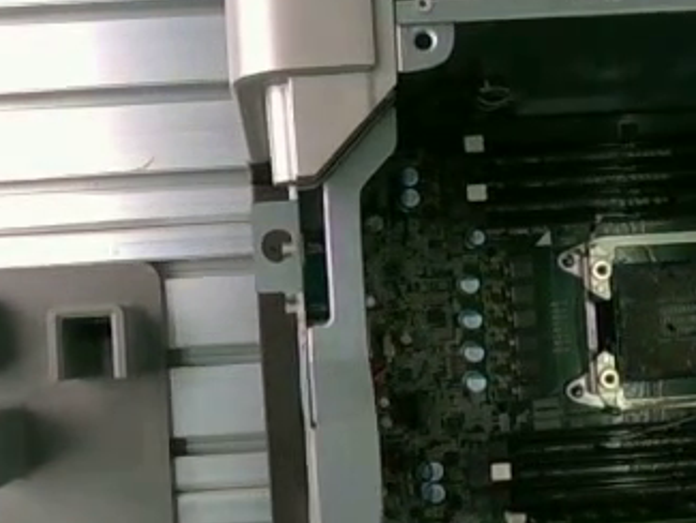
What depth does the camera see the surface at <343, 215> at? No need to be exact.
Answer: 9 inches
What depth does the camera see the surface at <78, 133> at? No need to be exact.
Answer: 15 inches
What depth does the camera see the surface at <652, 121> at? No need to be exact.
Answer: 15 inches
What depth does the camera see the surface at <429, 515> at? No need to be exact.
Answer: 14 inches
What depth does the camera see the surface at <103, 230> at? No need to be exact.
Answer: 15 inches
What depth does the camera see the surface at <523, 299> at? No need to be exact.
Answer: 14 inches
